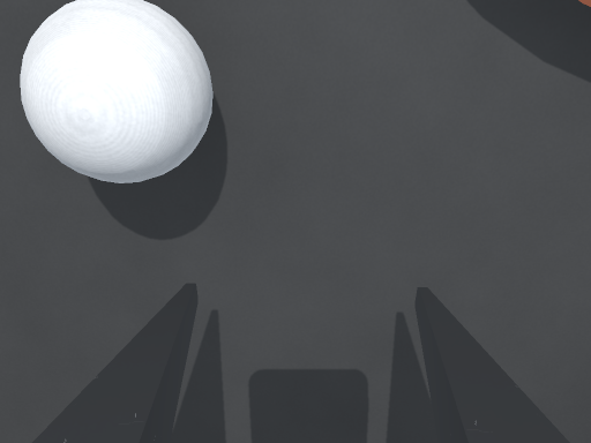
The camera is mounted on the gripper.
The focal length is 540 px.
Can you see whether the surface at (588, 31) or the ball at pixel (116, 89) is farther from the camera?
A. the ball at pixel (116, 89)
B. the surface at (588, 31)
B

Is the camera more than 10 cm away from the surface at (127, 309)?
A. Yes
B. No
A

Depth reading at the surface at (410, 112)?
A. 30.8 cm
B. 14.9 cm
B

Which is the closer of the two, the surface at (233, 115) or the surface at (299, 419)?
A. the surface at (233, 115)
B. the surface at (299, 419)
A

